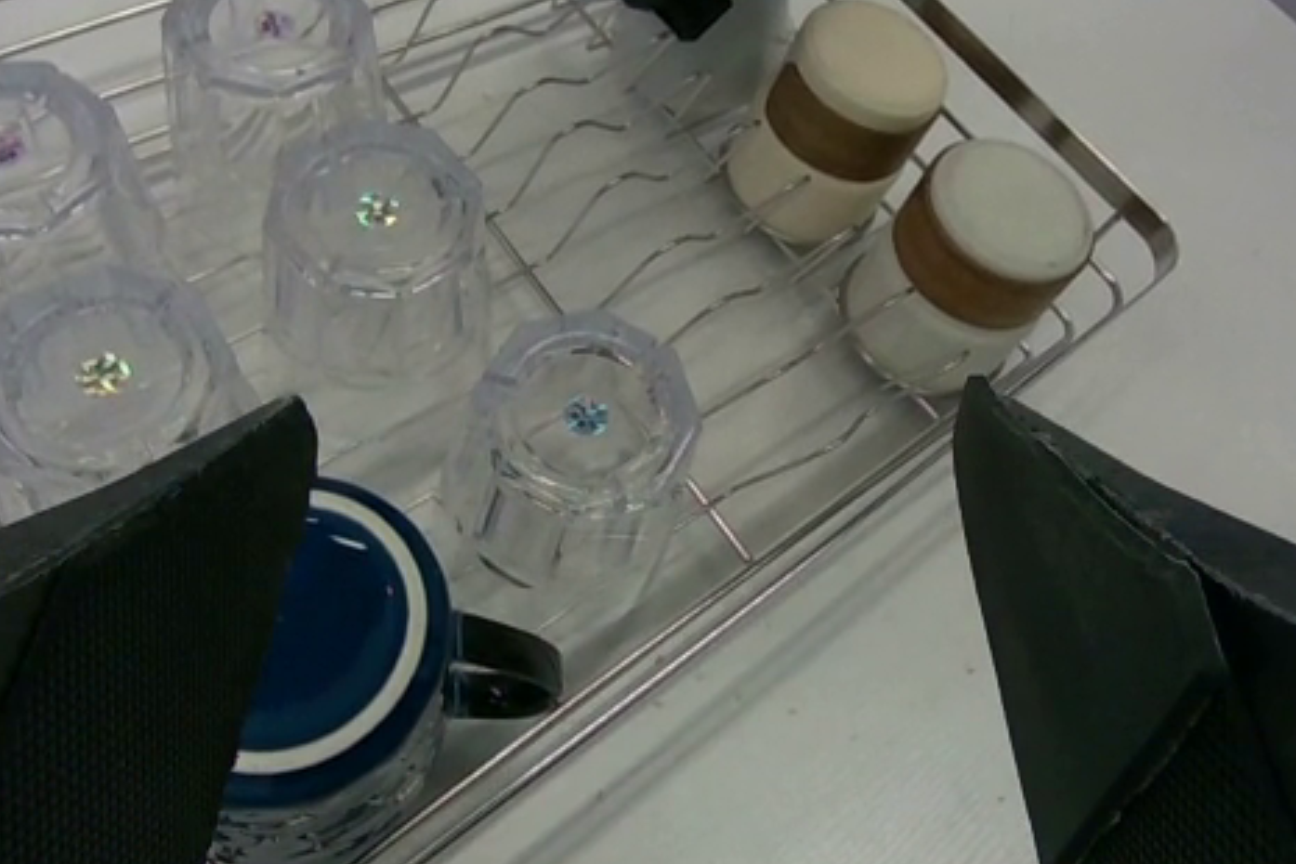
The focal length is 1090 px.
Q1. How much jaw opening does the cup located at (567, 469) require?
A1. roughly 6.6cm

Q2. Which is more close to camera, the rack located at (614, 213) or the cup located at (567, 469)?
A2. The cup is closer to the camera.

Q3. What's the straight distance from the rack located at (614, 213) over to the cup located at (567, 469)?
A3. I'd say 20.7cm.

